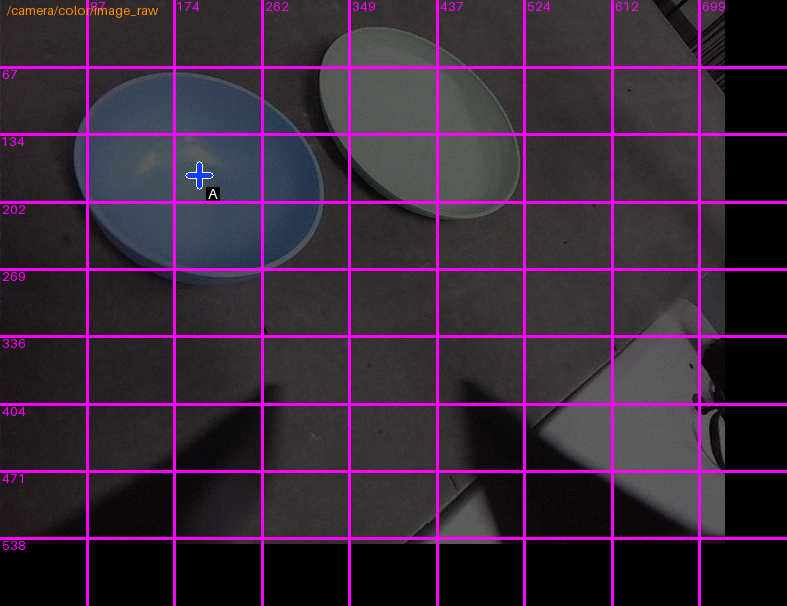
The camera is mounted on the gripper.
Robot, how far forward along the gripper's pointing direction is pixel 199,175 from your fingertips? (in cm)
23.5
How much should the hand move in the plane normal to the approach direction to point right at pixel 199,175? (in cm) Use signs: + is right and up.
(-11.4, 1.2)
